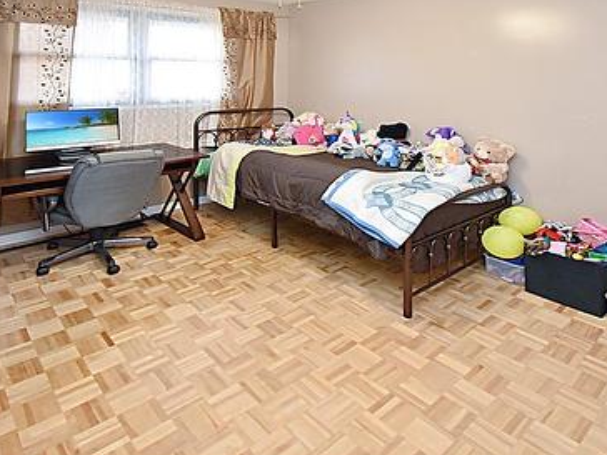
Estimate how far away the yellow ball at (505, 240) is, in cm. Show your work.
Opposite edges: (480, 241), (524, 241)
Real size ≈ 29.1 cm
Size in the image = 524 − 480 = 44 px
Focal length ≈ 470 px
Depth = focal length × real size ÷ size in the image = 470 × 29.1 ÷ 44 = 310.8 cm
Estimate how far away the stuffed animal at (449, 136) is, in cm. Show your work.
Opposite edges: (425, 135), (469, 146)
Real size ≈ 35.6 cm
Size in the image = √((469 − 425)² + (146 − 135)²) = 45 px
Depth = focal length × real size ÷ size in the image = 470 × 35.6 ÷ 45 = 371.8 cm
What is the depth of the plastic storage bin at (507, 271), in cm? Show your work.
Opposite edges: (484, 265), (524, 270)
Real size ≈ 27.8 cm
Size in the image = √((524 − 484)² + (270 − 265)²) = 40 px
Depth = focal length × real size ÷ size in the image = 470 × 27.8 ÷ 40 = 326.6 cm
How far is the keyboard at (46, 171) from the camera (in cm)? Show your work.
Opposite edges: (24, 171), (72, 169)
Real size ≈ 31.5 cm
Size in the image = √((72 − 24)² + (171 − 169)²) = 48 px
Depth = focal length × real size ÷ size in the image = 470 × 31.5 ÷ 48 = 308.4 cm
